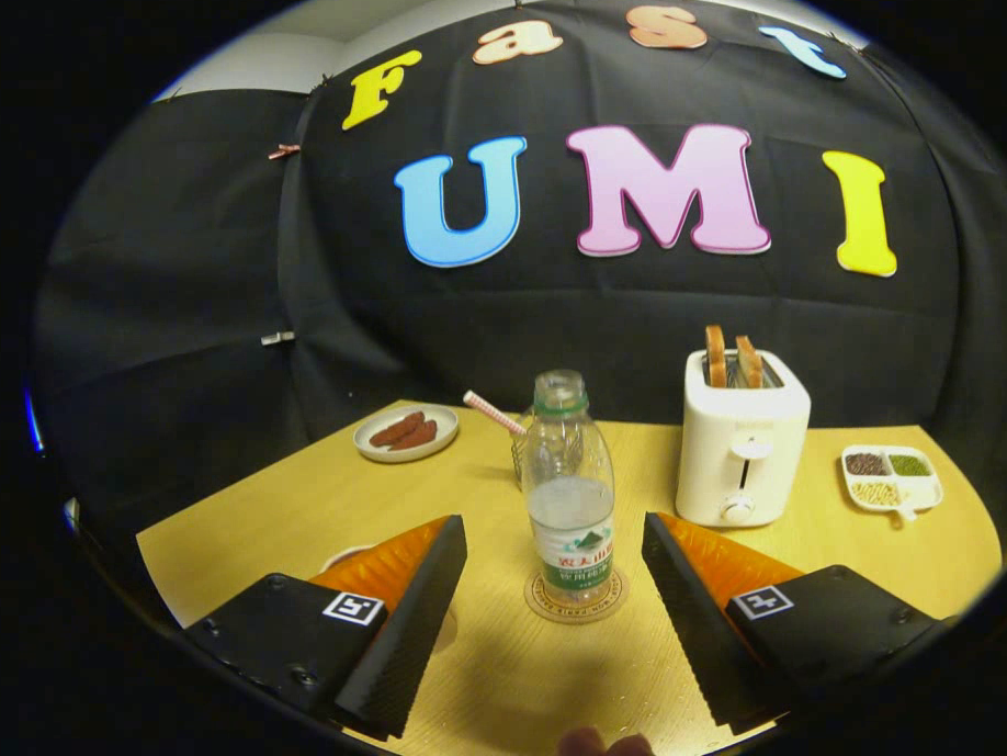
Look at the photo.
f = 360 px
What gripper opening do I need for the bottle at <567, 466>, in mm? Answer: 52mm.
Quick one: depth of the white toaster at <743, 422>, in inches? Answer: 10.3in.
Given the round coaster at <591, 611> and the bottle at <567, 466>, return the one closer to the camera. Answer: The bottle.
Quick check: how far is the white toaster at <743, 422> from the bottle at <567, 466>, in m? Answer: 0.166m.
